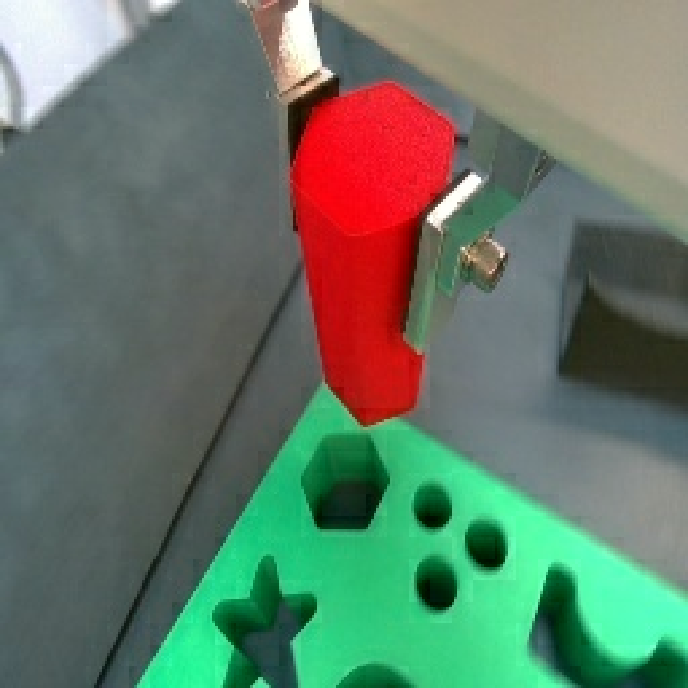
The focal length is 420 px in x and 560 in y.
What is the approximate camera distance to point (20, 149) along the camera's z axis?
277mm

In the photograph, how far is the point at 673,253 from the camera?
1.087 feet

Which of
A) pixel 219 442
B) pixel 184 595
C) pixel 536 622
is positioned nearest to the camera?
pixel 536 622

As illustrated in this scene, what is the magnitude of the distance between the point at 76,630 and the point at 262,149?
33.2 cm

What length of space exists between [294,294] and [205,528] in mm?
180

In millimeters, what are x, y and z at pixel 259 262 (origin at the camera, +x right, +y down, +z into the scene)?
(-70, -59, 387)

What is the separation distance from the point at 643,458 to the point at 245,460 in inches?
11.01

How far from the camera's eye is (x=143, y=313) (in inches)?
12.29

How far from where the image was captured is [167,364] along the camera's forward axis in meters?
0.316

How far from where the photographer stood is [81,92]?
1.018ft

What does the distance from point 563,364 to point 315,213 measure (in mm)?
267

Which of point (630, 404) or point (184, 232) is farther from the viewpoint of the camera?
point (184, 232)

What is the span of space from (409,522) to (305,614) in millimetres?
71

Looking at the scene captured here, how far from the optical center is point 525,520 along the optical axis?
8.80 inches

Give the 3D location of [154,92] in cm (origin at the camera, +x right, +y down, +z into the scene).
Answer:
(-15.2, -16.0, 35.1)

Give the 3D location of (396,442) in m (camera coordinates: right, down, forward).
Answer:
(0.037, 0.044, 0.258)

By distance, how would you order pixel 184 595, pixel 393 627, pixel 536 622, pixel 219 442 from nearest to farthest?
pixel 393 627 < pixel 536 622 < pixel 184 595 < pixel 219 442

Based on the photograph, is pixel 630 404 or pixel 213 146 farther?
pixel 213 146

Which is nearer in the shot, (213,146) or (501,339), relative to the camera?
(501,339)

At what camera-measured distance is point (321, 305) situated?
0.499 ft

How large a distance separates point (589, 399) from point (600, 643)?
0.497ft

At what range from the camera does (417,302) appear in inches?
5.00

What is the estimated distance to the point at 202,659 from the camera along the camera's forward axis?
0.212 meters
